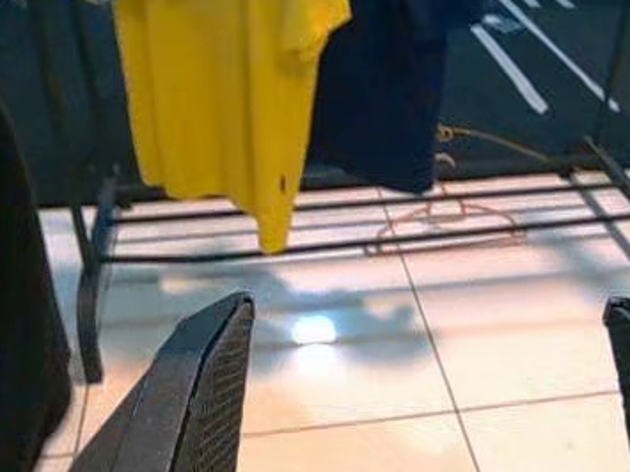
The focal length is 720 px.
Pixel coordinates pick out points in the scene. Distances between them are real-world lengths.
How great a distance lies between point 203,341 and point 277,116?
810 millimetres

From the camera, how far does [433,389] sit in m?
1.003

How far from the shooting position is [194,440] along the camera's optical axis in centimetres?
8.2

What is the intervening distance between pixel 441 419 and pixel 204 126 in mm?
510

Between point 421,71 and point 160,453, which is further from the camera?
point 421,71

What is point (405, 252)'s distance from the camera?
1246mm

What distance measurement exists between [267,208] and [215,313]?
86.6cm

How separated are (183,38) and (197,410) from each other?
2.843 ft

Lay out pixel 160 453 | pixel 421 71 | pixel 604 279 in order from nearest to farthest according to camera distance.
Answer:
pixel 160 453 < pixel 421 71 < pixel 604 279

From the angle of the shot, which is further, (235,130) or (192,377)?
(235,130)

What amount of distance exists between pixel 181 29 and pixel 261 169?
0.654ft

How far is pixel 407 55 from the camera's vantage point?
84.6 centimetres

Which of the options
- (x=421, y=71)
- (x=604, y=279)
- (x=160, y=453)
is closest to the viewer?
(x=160, y=453)

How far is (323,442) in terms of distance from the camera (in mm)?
946

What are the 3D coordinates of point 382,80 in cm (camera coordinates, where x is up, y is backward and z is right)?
(19.5, -88.7, 8.6)

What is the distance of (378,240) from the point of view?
121.4cm

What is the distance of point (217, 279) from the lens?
1211mm

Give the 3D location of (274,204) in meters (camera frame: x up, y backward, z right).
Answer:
(0.042, -0.959, -0.053)

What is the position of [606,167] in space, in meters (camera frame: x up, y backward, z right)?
(0.123, -1.250, 0.525)

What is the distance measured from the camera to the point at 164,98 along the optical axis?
0.951 meters

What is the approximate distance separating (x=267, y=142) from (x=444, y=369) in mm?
419

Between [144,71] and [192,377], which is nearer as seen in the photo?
[192,377]

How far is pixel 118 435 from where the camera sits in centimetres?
8.0
